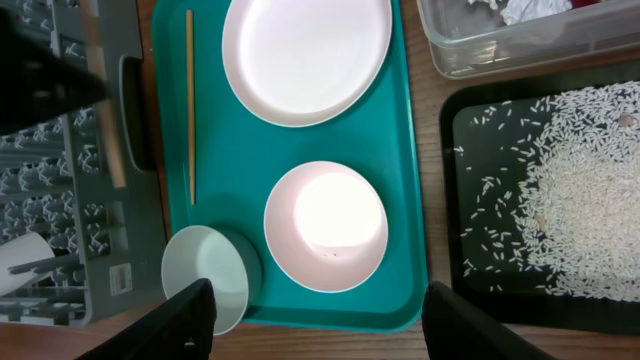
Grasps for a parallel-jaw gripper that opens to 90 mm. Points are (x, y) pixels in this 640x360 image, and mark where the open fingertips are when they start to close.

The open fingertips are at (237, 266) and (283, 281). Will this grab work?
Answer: Yes

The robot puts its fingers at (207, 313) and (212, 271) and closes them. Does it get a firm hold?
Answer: No

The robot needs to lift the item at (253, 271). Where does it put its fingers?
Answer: [[241, 274], [279, 294]]

